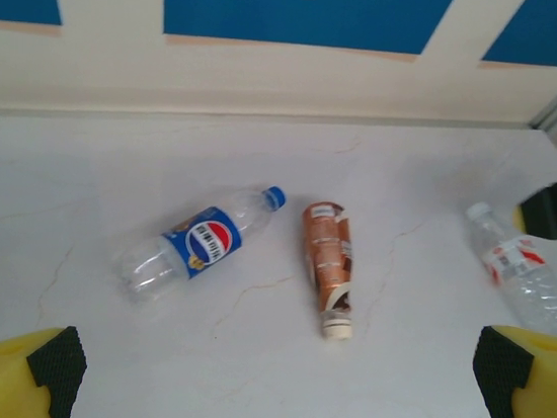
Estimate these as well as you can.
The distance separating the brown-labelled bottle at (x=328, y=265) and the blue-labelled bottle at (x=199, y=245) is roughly 15.2 centimeters.
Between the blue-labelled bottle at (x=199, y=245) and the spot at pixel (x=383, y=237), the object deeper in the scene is the spot at pixel (x=383, y=237).
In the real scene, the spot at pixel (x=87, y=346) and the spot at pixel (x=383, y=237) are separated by 40.1 centimeters, point to point.
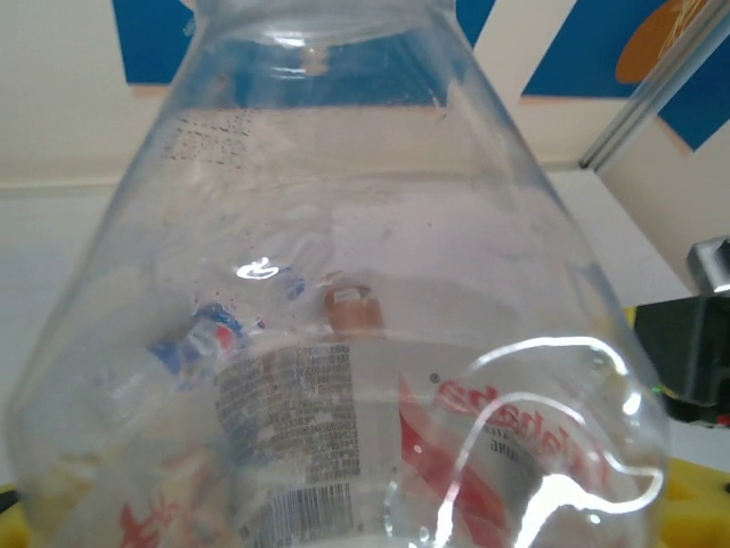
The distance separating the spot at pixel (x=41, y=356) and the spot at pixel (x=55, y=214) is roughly 18.2 centimeters.
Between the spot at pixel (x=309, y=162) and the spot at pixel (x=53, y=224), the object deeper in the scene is the spot at pixel (x=53, y=224).
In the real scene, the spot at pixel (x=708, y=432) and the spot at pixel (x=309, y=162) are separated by 61.4 centimeters, point to point.
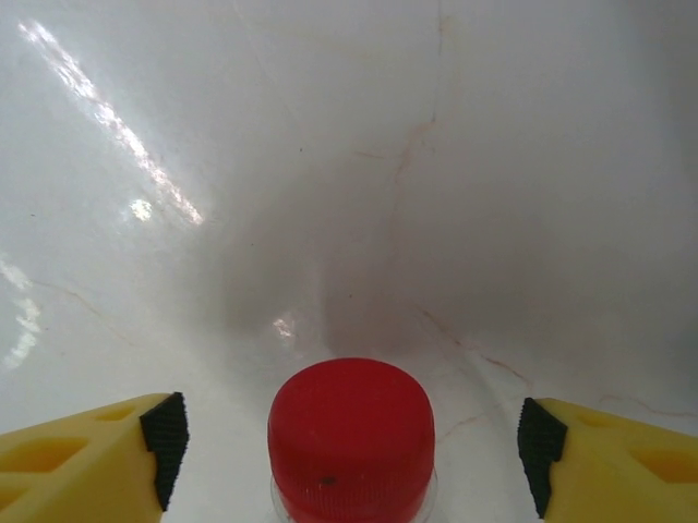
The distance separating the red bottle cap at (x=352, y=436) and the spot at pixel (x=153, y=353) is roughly 6.2 centimeters.
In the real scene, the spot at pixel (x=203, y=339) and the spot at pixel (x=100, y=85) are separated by 6.4 centimeters, point to point.
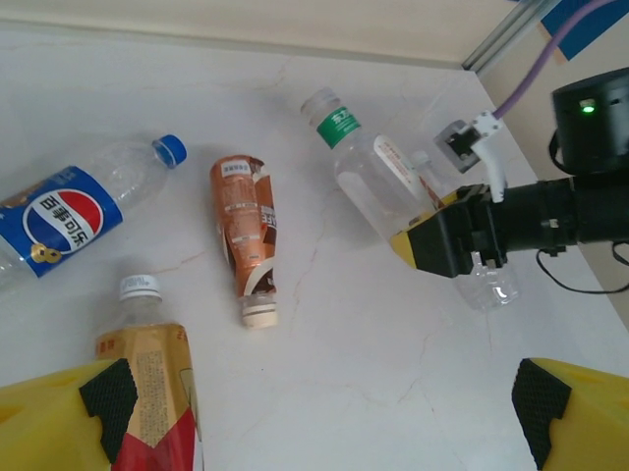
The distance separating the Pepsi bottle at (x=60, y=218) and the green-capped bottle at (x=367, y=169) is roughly 26.2 centimeters.
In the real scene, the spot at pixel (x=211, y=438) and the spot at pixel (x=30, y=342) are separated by 16.0 centimeters, point to point.
